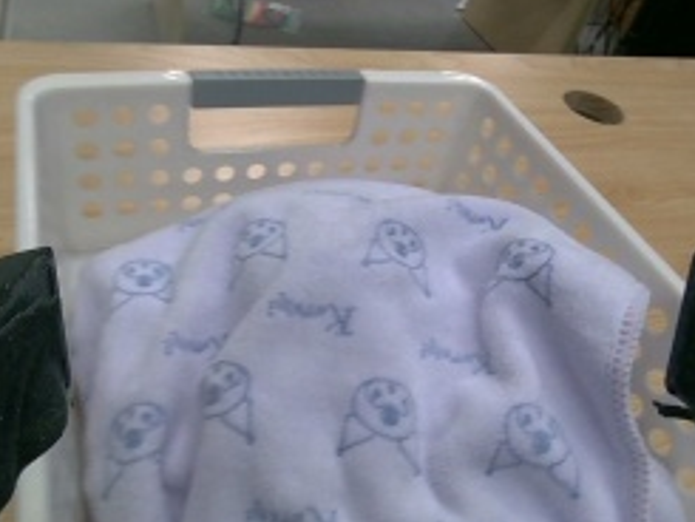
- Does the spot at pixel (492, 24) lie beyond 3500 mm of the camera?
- no
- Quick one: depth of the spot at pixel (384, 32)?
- about 209.3 cm
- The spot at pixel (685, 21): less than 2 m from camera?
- yes
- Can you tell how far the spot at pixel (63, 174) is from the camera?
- about 23.9 cm
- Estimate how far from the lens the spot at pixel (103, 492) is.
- about 17.7 cm
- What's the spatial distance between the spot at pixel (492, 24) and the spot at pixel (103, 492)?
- about 224.5 cm
